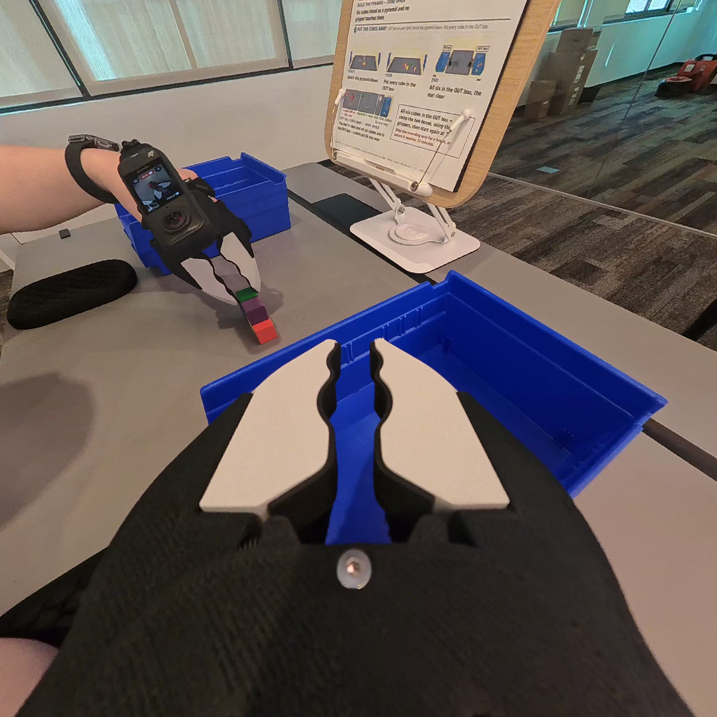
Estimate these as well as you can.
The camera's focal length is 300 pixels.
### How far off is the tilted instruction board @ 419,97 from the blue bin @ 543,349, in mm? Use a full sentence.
From the blue bin @ 543,349 to the tilted instruction board @ 419,97 it is 355mm.

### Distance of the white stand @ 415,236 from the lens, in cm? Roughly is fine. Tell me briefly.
From the lens, the white stand @ 415,236 is about 56cm away.

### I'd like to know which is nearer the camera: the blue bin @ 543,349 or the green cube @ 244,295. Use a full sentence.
Between the blue bin @ 543,349 and the green cube @ 244,295, the one that comes first in depth is the blue bin.

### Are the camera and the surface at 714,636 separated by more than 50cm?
no

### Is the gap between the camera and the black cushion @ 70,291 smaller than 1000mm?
yes

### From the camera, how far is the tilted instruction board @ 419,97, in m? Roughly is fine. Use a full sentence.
Relative to the camera, the tilted instruction board @ 419,97 sits at a depth of 0.38m.

